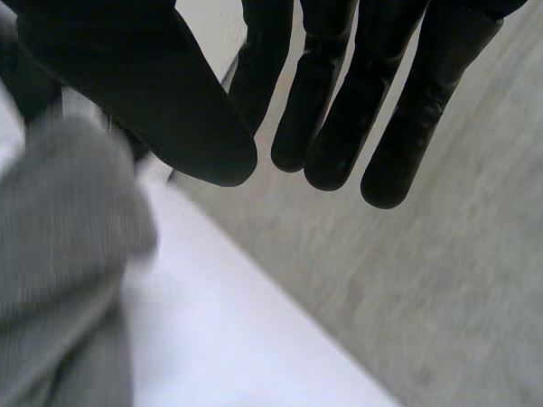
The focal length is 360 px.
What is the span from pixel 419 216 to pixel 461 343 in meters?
0.223

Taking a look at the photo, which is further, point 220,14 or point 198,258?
point 220,14

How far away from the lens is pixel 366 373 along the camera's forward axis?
2.162 ft

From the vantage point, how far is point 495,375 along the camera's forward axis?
0.558 meters

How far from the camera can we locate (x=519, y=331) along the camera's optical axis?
1.797 ft

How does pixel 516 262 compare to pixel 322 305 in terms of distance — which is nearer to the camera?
pixel 516 262

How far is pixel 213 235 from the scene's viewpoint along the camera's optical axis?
33.46 inches

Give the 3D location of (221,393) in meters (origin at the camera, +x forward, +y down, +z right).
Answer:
(0.433, 0.230, -0.060)

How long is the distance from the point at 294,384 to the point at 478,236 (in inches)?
15.17

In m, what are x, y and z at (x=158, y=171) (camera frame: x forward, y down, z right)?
(0.968, -0.086, -0.306)

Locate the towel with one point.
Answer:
(52, 255)

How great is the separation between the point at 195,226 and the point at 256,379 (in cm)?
42.9

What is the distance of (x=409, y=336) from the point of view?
63.3 cm

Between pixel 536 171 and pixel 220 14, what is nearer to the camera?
pixel 536 171

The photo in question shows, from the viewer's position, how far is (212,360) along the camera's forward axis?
0.478 m

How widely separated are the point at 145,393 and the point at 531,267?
0.576 metres

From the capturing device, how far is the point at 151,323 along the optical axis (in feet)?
1.579

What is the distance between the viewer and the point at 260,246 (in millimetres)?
828
